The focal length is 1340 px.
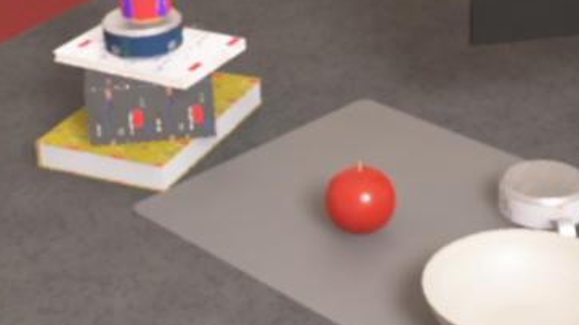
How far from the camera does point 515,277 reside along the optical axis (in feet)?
3.874

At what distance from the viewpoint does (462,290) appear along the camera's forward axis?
116.3 cm

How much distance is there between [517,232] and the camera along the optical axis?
1.185 metres

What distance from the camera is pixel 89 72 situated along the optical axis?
4.623 ft

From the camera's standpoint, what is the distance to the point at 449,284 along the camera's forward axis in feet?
3.799

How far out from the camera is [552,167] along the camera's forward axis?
1.313 metres

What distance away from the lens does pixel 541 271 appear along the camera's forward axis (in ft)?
3.871

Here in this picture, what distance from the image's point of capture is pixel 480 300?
1.164m
